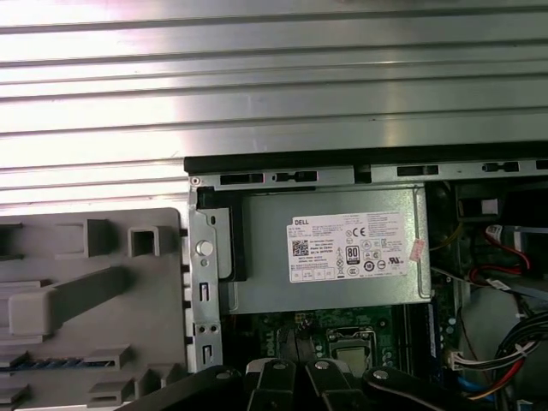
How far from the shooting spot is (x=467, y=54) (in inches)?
15.24

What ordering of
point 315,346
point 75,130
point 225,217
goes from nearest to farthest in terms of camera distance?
point 225,217 < point 315,346 < point 75,130

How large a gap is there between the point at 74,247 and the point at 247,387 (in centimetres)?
33.5

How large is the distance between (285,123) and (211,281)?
0.230 metres

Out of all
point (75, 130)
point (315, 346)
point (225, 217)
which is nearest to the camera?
point (225, 217)

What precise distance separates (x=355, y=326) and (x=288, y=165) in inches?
8.88

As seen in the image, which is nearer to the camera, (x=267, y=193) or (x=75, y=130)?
(x=267, y=193)

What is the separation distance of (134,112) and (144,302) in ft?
0.692

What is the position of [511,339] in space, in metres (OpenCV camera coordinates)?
(0.227, 0.123, 0.318)

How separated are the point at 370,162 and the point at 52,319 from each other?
9.42 inches

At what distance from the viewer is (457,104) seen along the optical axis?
0.385m

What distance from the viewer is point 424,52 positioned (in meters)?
0.387

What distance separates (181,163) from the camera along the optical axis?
0.378 metres

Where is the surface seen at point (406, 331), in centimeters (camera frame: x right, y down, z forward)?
(14.2, 12.9, 35.8)

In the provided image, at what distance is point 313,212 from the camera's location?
22.2cm

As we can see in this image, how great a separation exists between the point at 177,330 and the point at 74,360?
0.109 m

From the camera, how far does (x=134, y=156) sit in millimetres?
377

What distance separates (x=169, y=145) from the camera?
0.378m

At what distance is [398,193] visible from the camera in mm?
223

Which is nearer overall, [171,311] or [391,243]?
[391,243]

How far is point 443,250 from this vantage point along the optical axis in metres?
0.373

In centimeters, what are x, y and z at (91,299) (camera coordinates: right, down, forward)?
(-16.1, 7.9, 30.0)

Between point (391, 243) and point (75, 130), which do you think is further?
point (75, 130)
